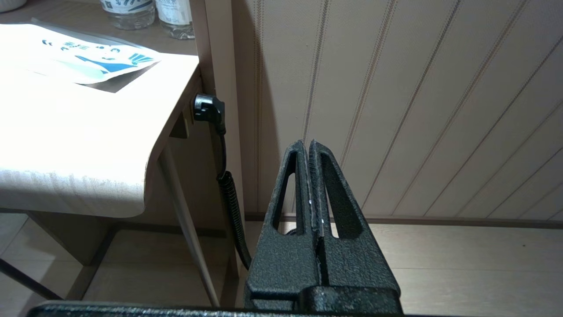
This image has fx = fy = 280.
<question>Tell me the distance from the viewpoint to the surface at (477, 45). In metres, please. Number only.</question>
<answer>0.61</answer>
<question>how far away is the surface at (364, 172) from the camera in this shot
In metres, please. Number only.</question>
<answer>0.97</answer>
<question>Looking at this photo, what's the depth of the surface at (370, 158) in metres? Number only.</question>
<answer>0.90</answer>
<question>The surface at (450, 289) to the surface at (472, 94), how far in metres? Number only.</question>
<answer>0.74</answer>
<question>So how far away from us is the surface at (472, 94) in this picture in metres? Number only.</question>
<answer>0.71</answer>
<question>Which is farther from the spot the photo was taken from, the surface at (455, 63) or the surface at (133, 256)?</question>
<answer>surface at (133, 256)</answer>
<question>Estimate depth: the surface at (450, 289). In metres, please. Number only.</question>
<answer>1.04</answer>
